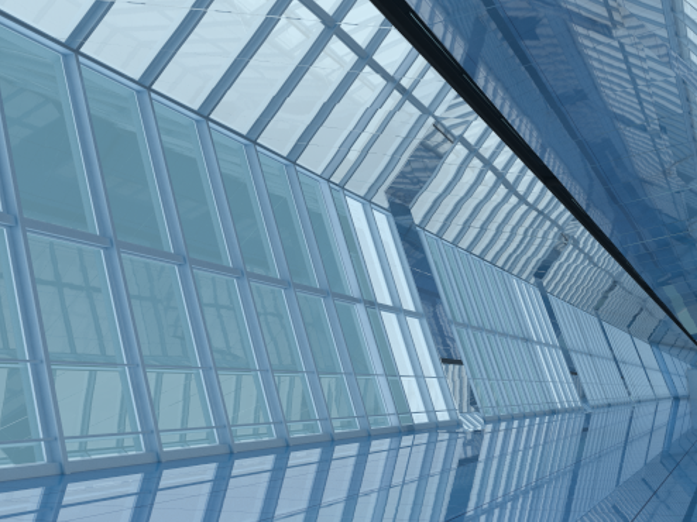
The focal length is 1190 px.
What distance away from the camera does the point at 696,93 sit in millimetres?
14207

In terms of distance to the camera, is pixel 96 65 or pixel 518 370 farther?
pixel 518 370

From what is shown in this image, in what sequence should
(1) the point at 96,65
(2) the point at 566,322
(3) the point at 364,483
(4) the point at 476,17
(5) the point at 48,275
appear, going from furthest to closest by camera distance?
(2) the point at 566,322 > (5) the point at 48,275 > (1) the point at 96,65 > (3) the point at 364,483 > (4) the point at 476,17

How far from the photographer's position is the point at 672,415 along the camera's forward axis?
38.7m

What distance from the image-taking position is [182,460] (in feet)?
43.8

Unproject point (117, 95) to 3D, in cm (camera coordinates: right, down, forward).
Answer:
(-781, -548, 4023)

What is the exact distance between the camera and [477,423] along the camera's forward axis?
24.1 meters

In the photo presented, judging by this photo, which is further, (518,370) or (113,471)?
(518,370)

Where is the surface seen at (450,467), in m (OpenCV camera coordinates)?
(0.97, 1.92, 12.76)

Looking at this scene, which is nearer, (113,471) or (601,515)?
(601,515)

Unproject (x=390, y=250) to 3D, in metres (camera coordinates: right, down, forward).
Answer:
(0.78, -0.25, 23.49)

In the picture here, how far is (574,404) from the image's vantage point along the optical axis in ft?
135

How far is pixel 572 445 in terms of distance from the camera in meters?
18.1

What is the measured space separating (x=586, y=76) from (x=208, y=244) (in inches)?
984

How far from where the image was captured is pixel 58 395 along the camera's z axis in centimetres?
3664

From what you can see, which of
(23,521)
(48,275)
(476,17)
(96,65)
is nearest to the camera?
(23,521)

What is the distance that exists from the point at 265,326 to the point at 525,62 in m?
24.8

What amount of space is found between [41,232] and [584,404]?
31.9 metres

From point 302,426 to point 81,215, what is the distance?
9.68 metres

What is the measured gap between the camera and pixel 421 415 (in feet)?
75.7

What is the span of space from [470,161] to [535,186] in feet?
6.19

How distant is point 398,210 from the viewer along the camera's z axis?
24271 millimetres

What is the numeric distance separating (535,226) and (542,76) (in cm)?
1297
